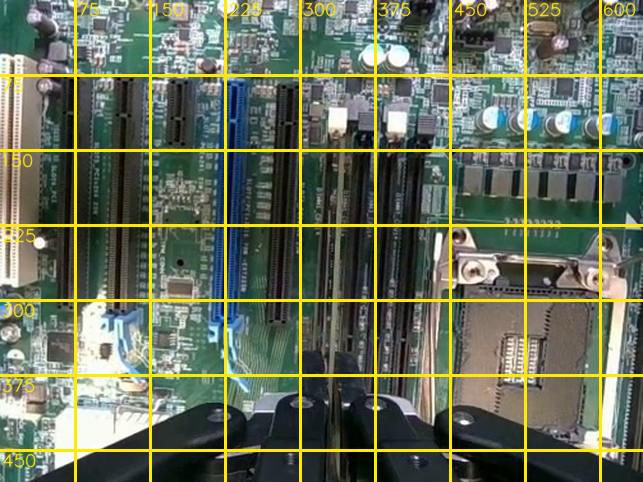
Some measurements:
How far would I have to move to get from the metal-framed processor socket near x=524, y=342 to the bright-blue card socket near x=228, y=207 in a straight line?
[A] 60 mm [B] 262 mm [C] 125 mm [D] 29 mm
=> C
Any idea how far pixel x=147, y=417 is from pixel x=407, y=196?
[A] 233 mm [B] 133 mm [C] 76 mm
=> B
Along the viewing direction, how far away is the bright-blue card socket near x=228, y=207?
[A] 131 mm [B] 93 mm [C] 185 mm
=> C
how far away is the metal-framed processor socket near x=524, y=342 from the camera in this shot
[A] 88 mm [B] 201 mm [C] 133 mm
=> B
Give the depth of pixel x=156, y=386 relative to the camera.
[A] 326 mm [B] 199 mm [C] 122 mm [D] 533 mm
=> B
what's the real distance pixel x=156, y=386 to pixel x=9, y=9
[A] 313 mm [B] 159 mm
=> B
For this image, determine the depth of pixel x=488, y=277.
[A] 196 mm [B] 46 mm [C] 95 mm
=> A
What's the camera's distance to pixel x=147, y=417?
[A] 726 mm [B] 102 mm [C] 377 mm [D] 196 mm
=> D
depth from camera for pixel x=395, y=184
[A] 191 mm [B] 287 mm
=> A
